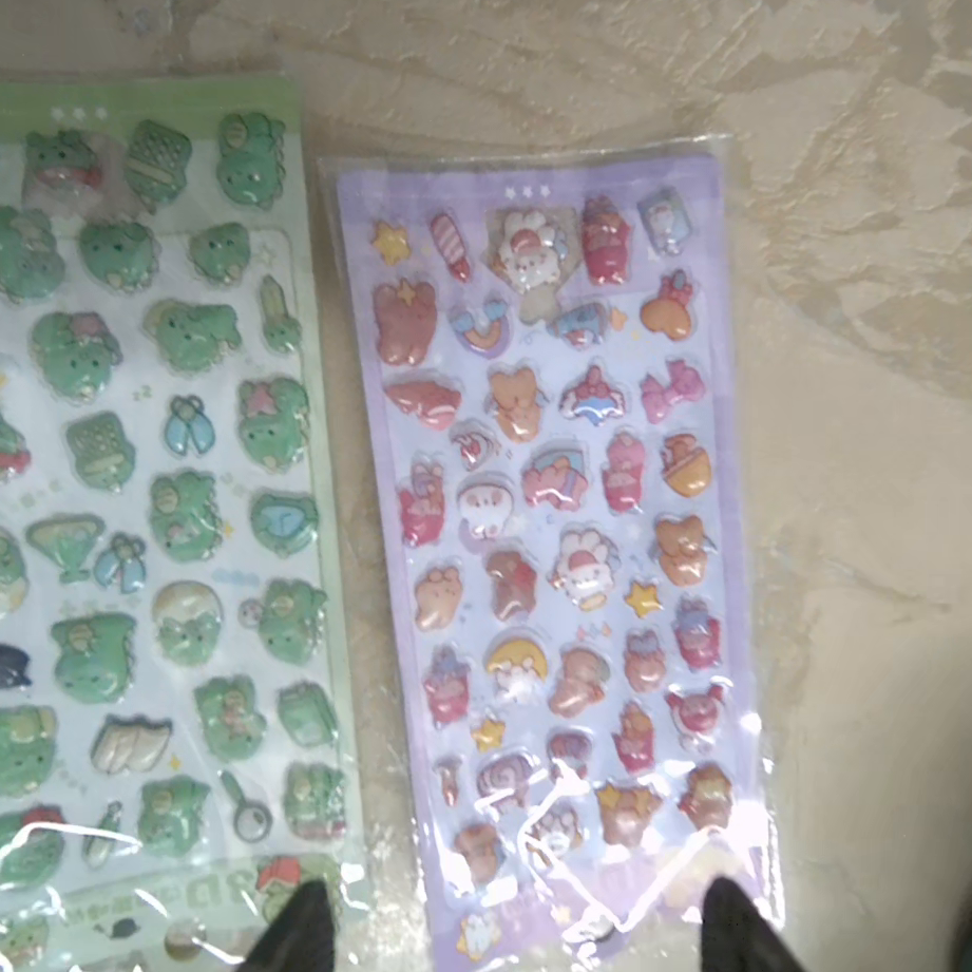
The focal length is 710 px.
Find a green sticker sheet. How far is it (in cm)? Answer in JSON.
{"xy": [65, 233], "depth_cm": 15.3}
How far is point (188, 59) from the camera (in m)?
0.154
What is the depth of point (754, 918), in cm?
8.2
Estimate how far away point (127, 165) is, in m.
0.153
